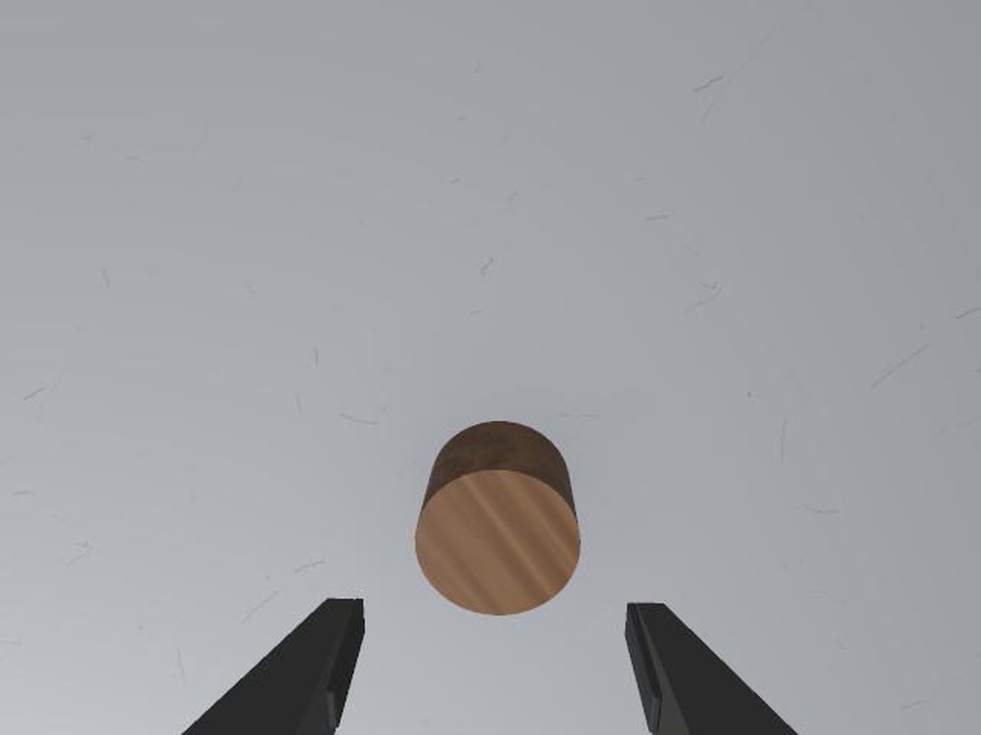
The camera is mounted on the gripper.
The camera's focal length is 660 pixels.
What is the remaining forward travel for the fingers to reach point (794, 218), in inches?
2.2
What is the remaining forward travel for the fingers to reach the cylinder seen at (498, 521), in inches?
1.0
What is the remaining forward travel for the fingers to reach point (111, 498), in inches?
2.3
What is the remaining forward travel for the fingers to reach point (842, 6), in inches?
2.3
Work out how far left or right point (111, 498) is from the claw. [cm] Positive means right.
-11.4
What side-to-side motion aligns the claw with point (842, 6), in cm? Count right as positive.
+7.9
